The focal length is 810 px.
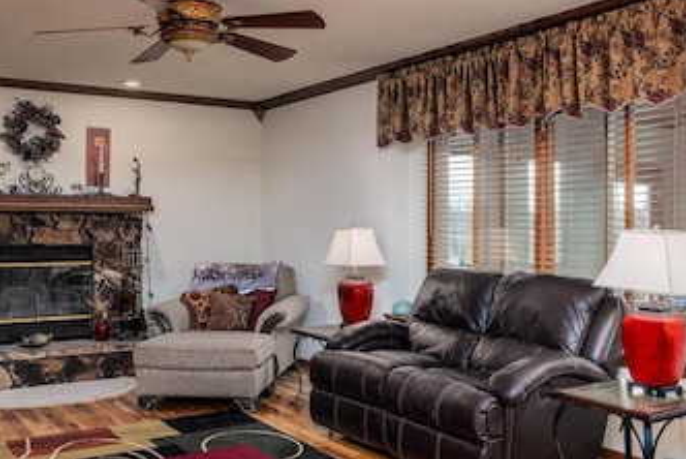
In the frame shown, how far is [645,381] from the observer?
133 inches

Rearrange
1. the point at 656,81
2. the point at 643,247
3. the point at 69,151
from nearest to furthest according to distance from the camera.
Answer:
the point at 643,247
the point at 656,81
the point at 69,151

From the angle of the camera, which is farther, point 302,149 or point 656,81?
point 302,149

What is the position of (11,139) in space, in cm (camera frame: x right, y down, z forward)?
(-269, -73, 653)

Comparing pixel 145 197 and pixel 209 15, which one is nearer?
pixel 209 15

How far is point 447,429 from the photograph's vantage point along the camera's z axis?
3.85 m

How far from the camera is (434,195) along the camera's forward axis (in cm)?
577

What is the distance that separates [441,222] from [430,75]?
1.02 metres

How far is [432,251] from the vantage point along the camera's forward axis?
18.9 ft

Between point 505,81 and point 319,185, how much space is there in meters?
2.36

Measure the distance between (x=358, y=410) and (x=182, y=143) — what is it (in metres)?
3.71

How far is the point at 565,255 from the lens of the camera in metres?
4.79

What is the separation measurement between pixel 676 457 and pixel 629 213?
1.25 metres

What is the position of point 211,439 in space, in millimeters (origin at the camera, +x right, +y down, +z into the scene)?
(-763, 1217, 4711)

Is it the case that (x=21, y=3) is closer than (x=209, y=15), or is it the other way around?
(x=209, y=15)

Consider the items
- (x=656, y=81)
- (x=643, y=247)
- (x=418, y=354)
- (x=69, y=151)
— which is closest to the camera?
(x=643, y=247)

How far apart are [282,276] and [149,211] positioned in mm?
1351

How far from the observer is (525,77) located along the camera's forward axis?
187 inches

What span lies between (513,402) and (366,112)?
10.3 ft

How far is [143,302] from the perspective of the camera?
715 cm

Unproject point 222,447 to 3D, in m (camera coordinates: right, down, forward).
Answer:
(-0.68, 1.22, 4.54)

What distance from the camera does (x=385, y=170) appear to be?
6.09 meters

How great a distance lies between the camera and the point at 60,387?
619 cm
